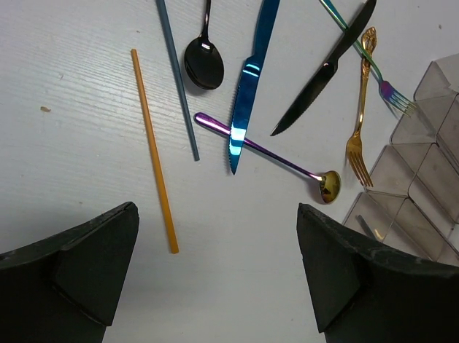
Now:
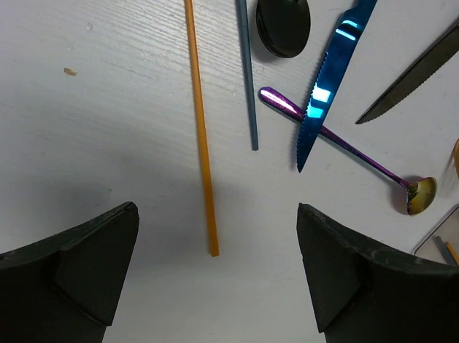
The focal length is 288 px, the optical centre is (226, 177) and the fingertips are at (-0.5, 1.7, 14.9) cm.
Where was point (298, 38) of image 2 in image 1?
[217, 77]
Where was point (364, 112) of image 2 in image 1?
[275, 127]
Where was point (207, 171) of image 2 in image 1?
[161, 181]
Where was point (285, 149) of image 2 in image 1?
[220, 159]
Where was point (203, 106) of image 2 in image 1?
[153, 130]
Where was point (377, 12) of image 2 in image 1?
[268, 58]
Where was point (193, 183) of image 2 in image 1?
[150, 191]
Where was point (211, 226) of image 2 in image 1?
[169, 226]
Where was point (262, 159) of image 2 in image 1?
[203, 167]
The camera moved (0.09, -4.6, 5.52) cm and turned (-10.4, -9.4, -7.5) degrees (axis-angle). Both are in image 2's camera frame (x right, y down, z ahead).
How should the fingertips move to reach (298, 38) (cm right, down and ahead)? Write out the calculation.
In image 1: (217, 77)
Lens distortion: small
With the camera's turn undone = (217, 77) rotated by (10.4, 9.4, 7.5) degrees = (284, 15)
Parallax in y = 15 - 38 = -23 px
Pixels from centre = 15 - 177 = -162 px
Depth = (focal length × move down - pixels from centre × move ahead) / parallax = (288 × (-4.6) - (-162) × 5.52) / (-23) = (-1324.8 - (-894.24)) / (-23) = -430.56 / (-23) = 18.7 cm
Right of the camera = (x - centre x) × depth / focal length = (298 - 226) × 18.7 / 288 = 4.7 cm
Down from the camera = (y - centre y) × depth / focal length = (38 - 177) × 18.7 / 288 = -9.0 cm
Offset = (right, down, depth) - fingertips = (4.7, -9.0, 18.7) - (-0.5, 1.7, 14.9) = (5.2, -10.7, 3.8) cm
Would the fingertips close on that exact spot? no
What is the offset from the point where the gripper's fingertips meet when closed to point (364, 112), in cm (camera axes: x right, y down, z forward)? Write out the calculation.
In image 1: (275, 127)
Lens distortion: small
With the camera's turn undone = (275, 127) rotated by (10.4, 9.4, 7.5) degrees = (340, 78)
Parallax in y = 78 - 112 = -34 px
Pixels from centre = 78 - 177 = -99 px
Depth = (focal length × move down - pixels from centre × move ahead) / parallax = (288 × (-4.6) - (-99) × 5.52) / (-34) = (-1324.8 - (-546.48)) / (-34) = -778.32 / (-34) = 22.9 cm
Right of the camera ≈ 11.1 cm
Down from the camera ≈ -5.2 cm
Offset = (right, down, depth) - fingertips = (11.1, -5.2, 22.9) - (-0.5, 1.7, 14.9) = (11.6, -6.9, 8.0) cm
Would the fingertips close on that exact spot? no
